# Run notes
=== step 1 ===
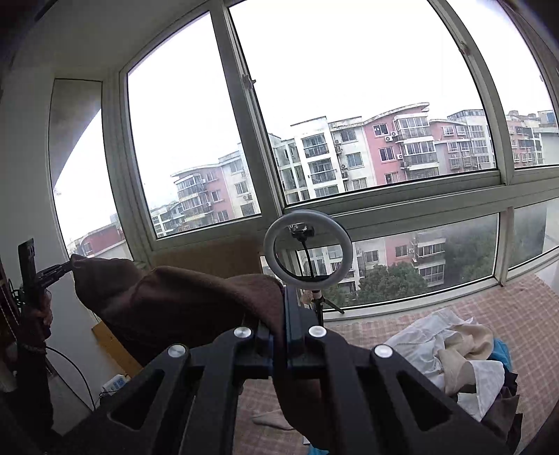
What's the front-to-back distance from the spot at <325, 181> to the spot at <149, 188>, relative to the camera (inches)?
It's 7.2 inches farther away.

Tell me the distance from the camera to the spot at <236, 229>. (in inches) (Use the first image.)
About 29.5 inches.

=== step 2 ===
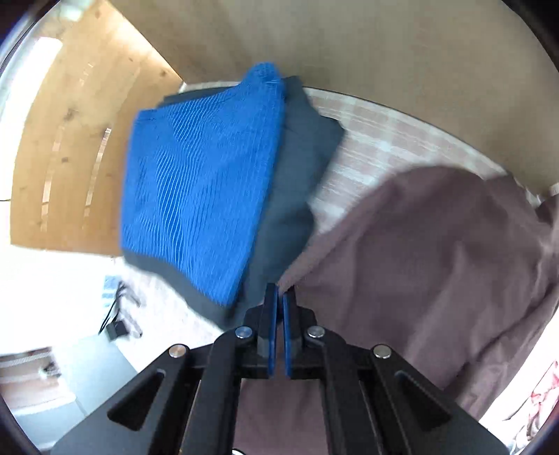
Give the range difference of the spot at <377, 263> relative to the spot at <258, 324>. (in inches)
The spot at <377, 263> is farther by 2.2 inches.

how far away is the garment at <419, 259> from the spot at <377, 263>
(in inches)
approx 1.3 inches

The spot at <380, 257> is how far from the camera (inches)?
Depth: 5.2 inches.

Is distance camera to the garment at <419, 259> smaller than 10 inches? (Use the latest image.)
Yes.

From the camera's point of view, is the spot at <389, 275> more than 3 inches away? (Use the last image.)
Yes.

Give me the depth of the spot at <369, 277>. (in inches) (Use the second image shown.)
5.2 inches from the camera.

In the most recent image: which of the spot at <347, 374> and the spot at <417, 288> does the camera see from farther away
I'd go with the spot at <417, 288>.

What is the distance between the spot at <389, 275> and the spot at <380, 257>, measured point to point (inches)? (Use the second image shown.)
Close to 0.6 inches.

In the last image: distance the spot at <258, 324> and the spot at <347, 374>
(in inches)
Straight line: 1.5 inches.

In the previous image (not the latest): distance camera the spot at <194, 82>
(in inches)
Depth: 25.3 inches.

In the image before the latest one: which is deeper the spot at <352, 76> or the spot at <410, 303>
The spot at <410, 303> is the more distant one.

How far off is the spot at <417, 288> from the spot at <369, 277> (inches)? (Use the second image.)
approx 1.5 inches

